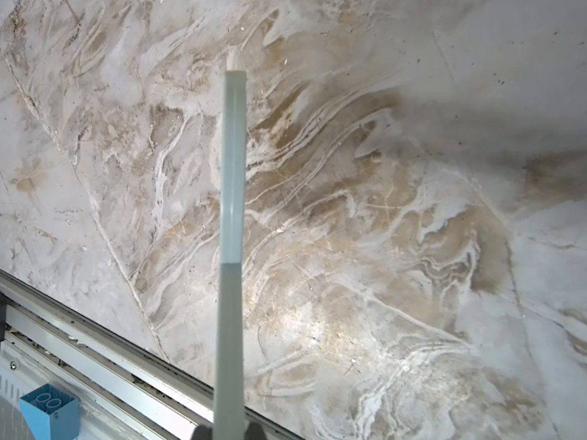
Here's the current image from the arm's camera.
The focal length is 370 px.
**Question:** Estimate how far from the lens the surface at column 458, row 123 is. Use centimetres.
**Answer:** 22 centimeters

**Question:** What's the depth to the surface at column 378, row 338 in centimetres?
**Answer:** 24 centimeters

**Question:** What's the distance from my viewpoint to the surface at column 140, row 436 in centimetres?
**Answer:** 31 centimeters

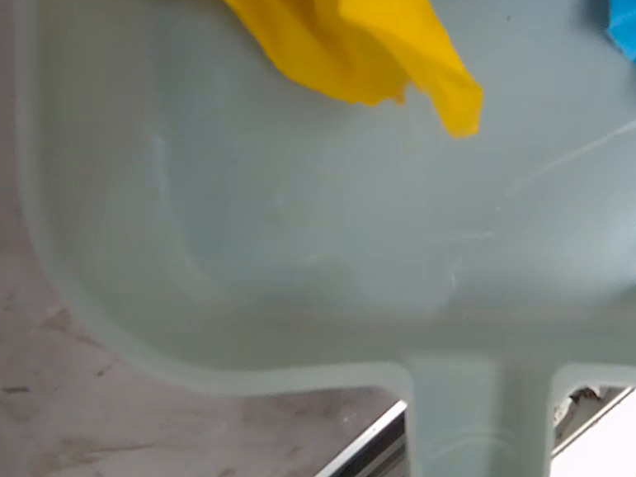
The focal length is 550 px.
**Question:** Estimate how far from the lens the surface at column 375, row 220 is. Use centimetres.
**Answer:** 10 centimeters

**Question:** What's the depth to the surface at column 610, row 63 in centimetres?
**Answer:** 10 centimeters

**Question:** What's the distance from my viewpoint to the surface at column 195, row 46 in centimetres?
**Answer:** 11 centimeters

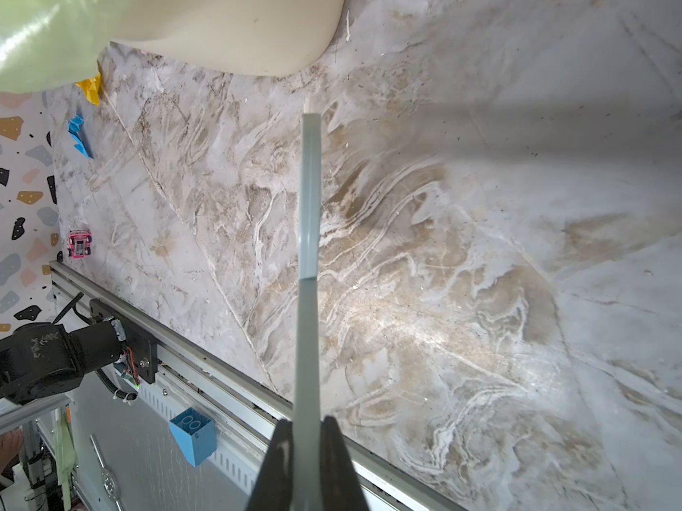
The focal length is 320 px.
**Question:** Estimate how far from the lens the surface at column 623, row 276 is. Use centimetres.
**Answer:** 18 centimeters

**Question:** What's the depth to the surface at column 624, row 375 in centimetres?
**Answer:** 19 centimeters

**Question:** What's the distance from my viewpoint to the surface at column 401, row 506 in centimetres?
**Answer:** 28 centimeters

